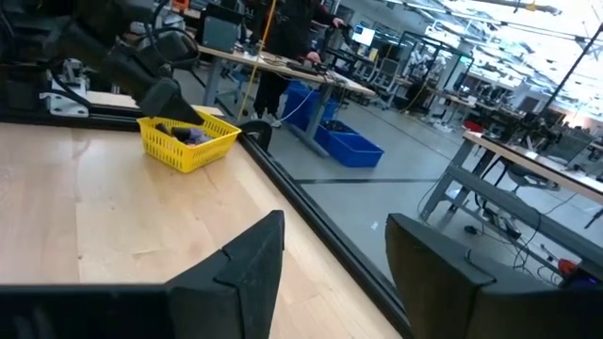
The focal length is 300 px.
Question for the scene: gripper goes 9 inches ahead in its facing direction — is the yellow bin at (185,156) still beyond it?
yep

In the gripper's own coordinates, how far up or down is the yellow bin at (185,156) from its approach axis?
3.6 inches down

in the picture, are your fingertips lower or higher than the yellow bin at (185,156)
lower

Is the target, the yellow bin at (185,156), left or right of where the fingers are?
left

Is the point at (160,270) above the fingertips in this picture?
nope

